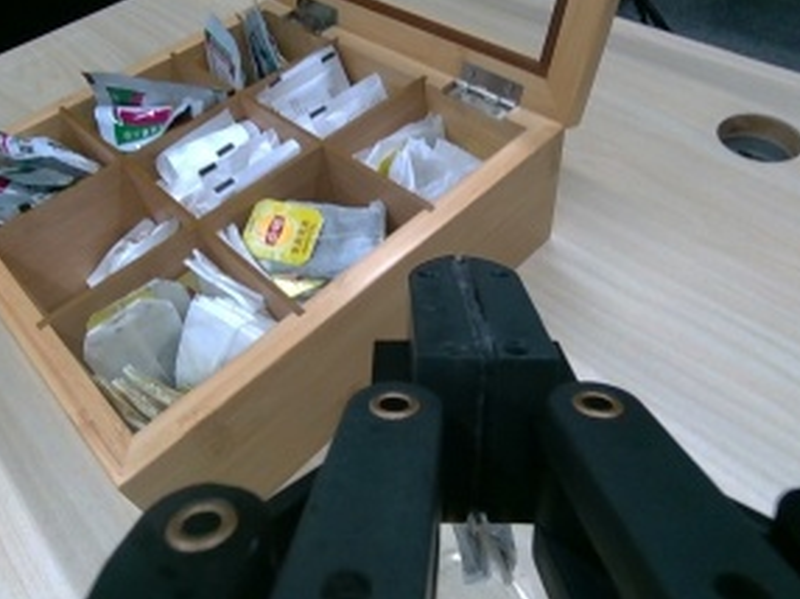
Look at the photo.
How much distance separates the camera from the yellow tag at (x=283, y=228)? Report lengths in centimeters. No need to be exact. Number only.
27
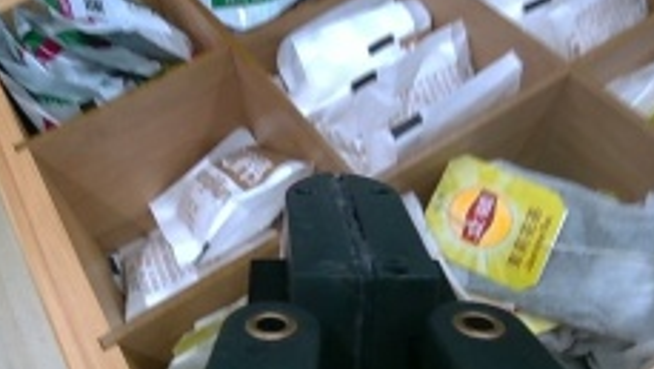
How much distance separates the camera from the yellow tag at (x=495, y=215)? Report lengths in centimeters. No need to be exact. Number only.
16
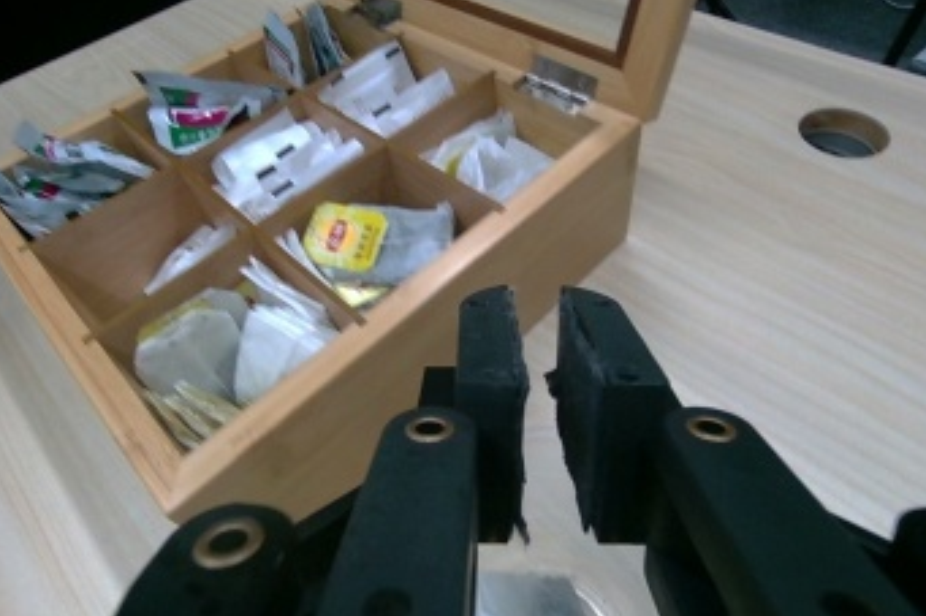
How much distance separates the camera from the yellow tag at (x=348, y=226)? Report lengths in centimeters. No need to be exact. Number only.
25
